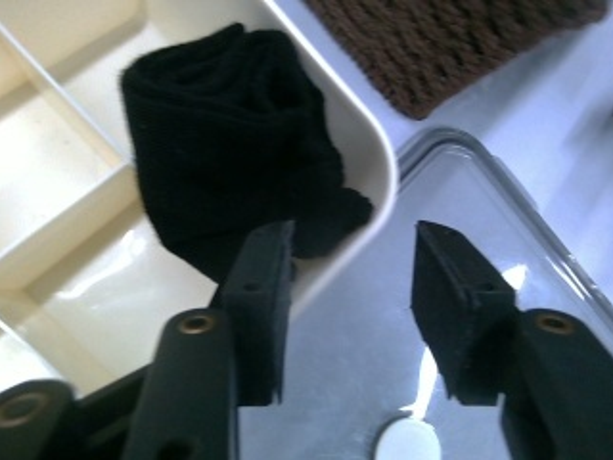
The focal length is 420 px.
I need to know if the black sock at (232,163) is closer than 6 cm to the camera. no
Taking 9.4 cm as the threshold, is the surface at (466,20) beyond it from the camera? yes
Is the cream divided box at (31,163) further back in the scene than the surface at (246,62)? yes
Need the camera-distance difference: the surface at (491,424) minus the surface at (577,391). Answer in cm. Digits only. 15.9
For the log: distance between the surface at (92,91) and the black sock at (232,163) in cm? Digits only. 10.3
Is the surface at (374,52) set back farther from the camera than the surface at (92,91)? yes
